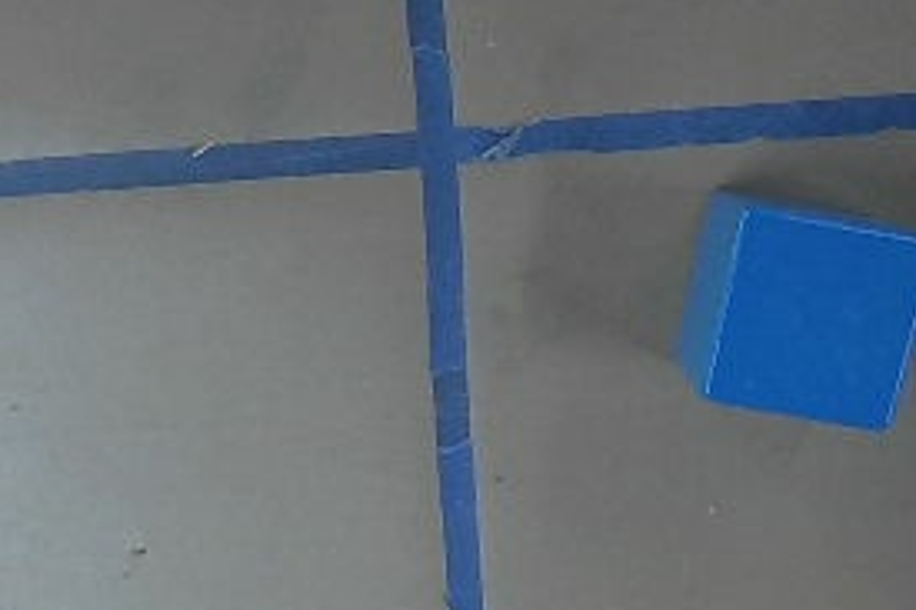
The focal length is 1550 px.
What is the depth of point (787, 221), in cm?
37.4
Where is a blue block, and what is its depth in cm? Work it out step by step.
Location: (804, 298)
Opposite edges: (695, 291), (913, 337)
Size in the image = √((913 - 695)² + (337 - 291)²) = 223 px
Actual size ≈ 5.5 cm
Depth = focal length · actual size / size in the image = 1550 · 5.5 / 223 = 38.2 cm
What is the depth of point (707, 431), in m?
0.436
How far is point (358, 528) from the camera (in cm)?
44.5
